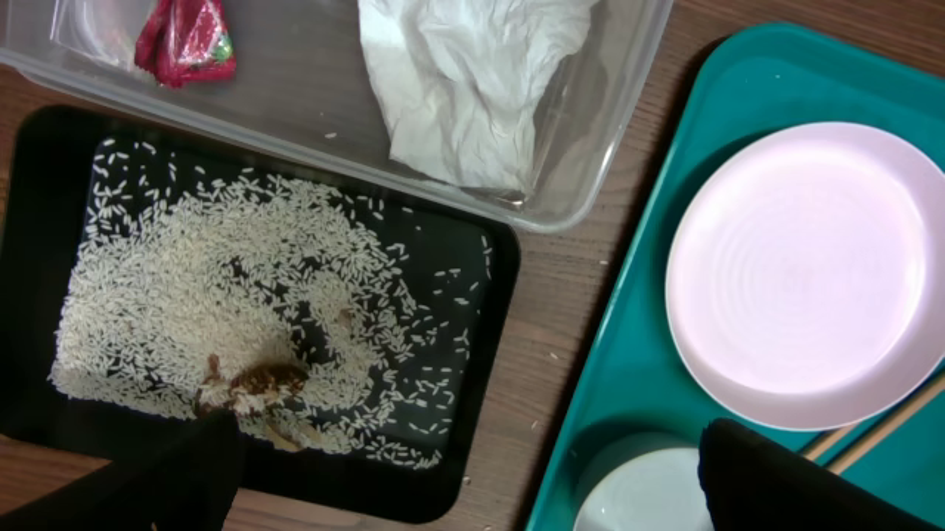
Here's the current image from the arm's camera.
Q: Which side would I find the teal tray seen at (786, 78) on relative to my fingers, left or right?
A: right
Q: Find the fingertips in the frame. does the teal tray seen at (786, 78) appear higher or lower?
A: higher
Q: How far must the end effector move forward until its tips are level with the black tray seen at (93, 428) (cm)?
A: around 15.5 centimeters
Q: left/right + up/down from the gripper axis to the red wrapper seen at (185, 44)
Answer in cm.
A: left by 15.6 centimeters, then up by 6.7 centimeters
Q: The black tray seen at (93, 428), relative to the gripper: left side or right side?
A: left
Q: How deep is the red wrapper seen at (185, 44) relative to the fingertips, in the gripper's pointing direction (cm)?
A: around 21.3 centimeters
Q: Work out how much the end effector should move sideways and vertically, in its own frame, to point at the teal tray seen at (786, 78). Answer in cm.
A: right by 19.2 centimeters, then up by 4.8 centimeters
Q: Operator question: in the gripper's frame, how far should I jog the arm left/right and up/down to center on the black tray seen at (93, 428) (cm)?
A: left by 24.2 centimeters, then down by 15.4 centimeters
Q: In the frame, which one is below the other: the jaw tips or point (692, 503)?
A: point (692, 503)
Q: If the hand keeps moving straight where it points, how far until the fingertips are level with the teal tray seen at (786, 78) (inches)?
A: around 9.6 inches
